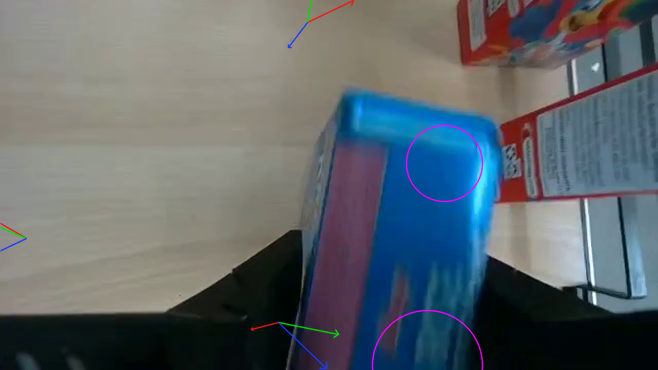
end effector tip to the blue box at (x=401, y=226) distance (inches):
1.8
